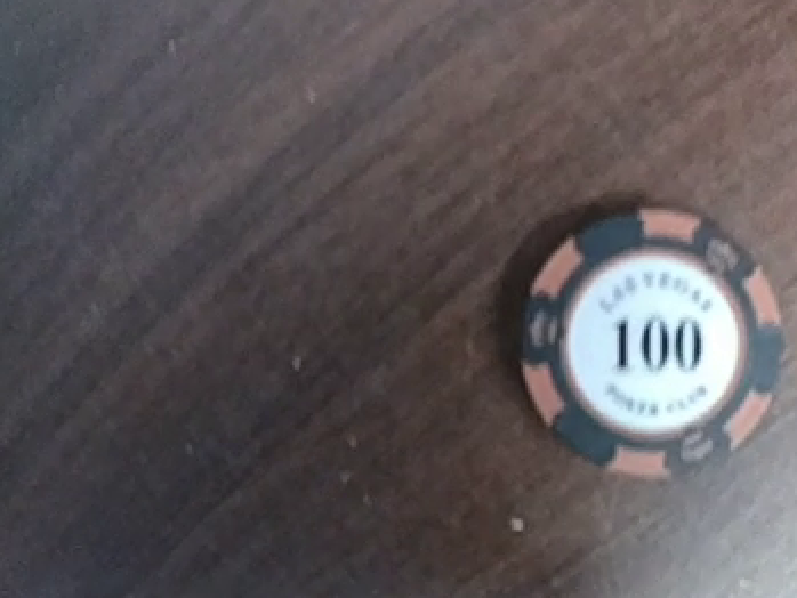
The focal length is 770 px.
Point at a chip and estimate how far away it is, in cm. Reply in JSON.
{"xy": [654, 325], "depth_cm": 11.3}
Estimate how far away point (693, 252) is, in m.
0.111
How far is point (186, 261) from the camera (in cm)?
12.0
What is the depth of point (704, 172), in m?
0.116
